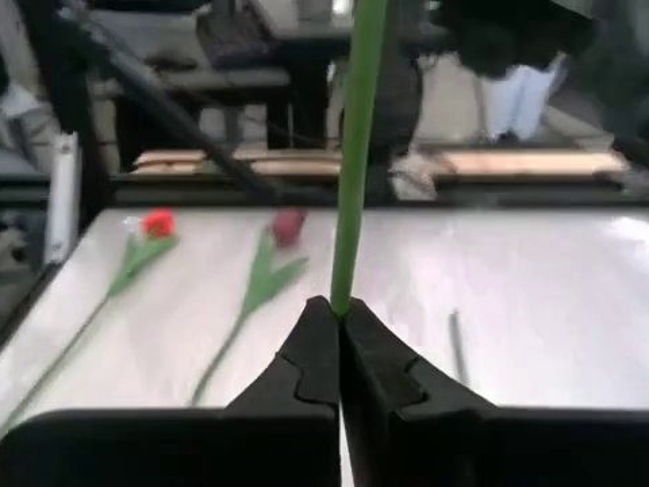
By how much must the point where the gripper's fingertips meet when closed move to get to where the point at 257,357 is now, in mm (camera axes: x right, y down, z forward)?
(-62, 81, 270)

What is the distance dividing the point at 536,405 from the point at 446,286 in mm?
146

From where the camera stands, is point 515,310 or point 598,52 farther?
point 515,310

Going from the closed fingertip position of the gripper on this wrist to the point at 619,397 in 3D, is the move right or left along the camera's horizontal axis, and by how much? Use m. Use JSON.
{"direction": "right", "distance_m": 0.232}

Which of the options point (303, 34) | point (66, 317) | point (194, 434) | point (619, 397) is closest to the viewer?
point (194, 434)

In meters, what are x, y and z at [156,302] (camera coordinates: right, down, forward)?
(-0.171, 0.060, 0.432)

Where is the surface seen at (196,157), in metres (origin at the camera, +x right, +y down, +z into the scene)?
(-0.202, -0.135, 0.675)

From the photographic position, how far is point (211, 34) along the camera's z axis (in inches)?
39.99

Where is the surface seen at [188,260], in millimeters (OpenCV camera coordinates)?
(-155, 19, 489)

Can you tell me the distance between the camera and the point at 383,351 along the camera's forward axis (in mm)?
76

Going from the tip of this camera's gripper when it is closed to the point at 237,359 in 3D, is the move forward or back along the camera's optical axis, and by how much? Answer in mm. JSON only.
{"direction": "forward", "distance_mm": 268}

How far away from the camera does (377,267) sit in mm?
488

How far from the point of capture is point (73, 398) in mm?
336

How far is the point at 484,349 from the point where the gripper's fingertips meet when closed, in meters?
0.328

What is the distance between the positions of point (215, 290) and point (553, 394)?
31.9 cm

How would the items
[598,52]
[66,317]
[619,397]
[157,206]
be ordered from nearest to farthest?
[598,52] < [619,397] < [66,317] < [157,206]

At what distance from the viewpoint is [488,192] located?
1.974ft

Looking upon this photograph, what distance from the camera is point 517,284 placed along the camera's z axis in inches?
18.55

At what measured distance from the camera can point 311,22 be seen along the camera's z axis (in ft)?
2.835

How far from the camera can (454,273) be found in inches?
19.01

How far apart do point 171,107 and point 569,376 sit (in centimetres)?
48.4

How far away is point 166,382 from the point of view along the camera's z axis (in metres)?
0.354

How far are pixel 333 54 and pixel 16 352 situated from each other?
2.379 feet

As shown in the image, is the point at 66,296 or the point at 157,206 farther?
the point at 157,206

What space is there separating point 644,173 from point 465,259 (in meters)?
0.344

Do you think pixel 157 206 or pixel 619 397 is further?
pixel 157 206

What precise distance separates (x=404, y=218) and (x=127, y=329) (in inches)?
13.97
